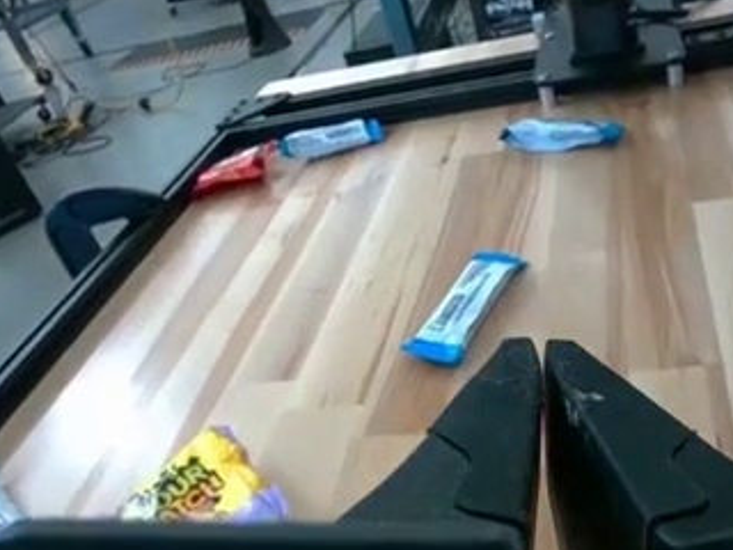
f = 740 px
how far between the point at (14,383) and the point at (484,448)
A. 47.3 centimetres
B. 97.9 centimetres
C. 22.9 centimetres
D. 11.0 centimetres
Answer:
A.
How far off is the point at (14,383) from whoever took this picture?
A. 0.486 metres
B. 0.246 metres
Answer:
A.
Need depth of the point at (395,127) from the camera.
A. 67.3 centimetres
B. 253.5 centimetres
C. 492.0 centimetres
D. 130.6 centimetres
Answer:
A.
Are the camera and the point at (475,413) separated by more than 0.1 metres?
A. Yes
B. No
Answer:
B.
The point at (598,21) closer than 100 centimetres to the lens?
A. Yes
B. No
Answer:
A.
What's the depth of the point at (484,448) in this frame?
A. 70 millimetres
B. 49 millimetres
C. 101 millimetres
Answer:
A.
